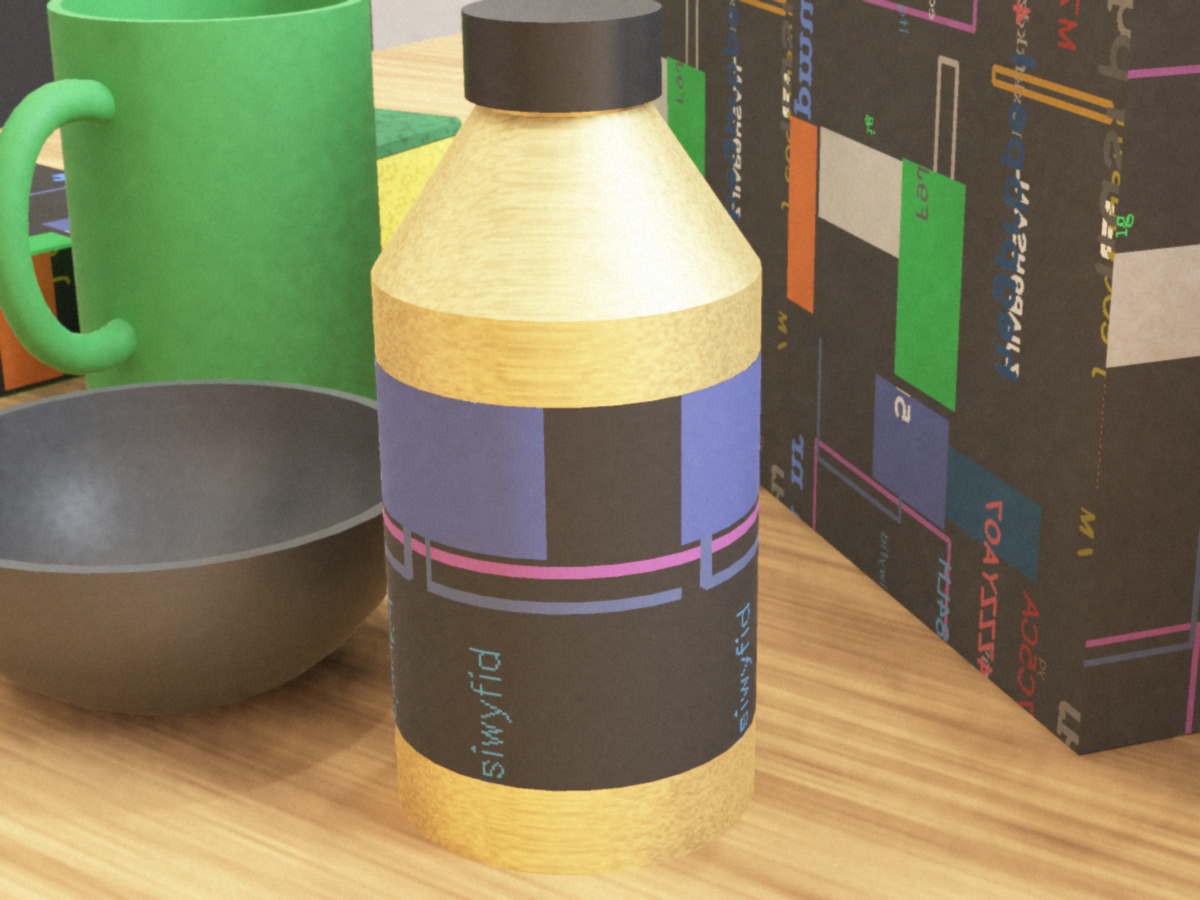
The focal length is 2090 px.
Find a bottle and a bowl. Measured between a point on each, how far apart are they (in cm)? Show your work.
Bottle: at (570, 462), depth ≈ 30.4 cm
Bowl: at (184, 505), depth ≈ 43.3 cm
Gap across the image ≈ 8.3 cm
Depth gap = 43.3 - 30.4 = 12.9 cm
Distance = √(gap across the image² + depth gap²) = √(8.3² + 12.9²) = 15.3 cm
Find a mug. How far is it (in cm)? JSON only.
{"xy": [204, 192], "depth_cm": 49.7}
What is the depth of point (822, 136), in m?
0.429
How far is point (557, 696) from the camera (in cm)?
31.7
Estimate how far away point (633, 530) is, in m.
0.310
